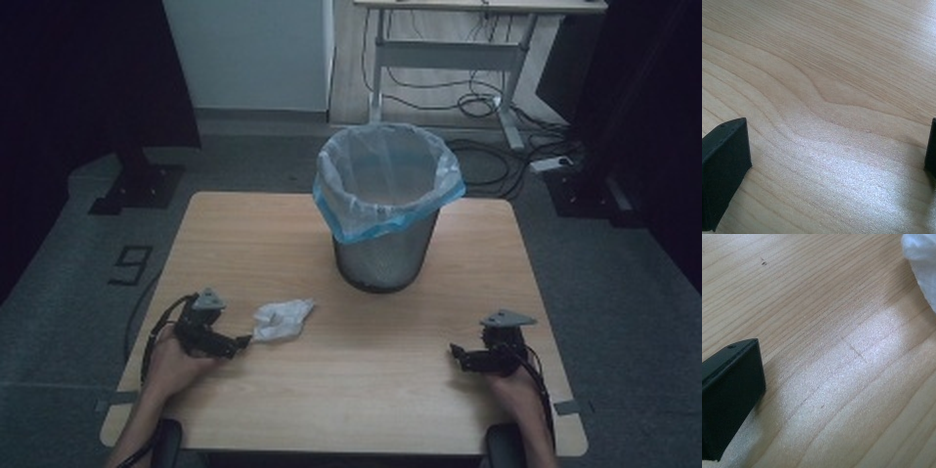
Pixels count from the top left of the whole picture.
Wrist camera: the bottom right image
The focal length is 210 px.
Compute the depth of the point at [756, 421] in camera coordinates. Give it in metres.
0.094m

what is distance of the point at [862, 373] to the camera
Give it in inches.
3.8in

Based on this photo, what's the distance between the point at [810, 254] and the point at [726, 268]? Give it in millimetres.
50mm

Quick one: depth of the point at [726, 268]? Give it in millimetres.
131mm

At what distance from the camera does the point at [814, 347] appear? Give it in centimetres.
10.4cm

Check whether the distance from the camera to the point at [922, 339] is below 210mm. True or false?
true

